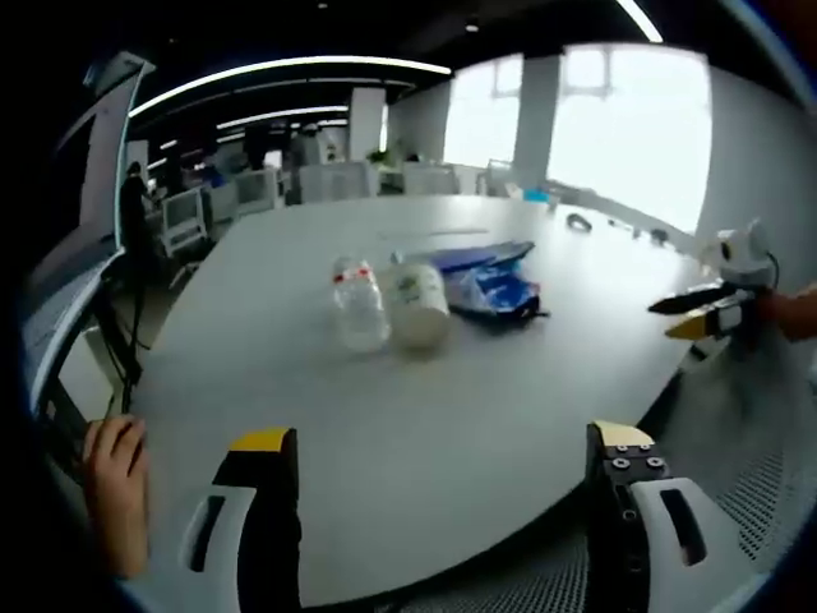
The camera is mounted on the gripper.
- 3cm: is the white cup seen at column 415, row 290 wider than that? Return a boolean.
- true
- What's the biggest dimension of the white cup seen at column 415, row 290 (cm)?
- about 9.6cm
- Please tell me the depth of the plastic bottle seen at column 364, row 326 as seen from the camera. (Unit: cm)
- about 26.2cm
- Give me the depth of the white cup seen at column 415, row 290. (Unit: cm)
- about 27.1cm
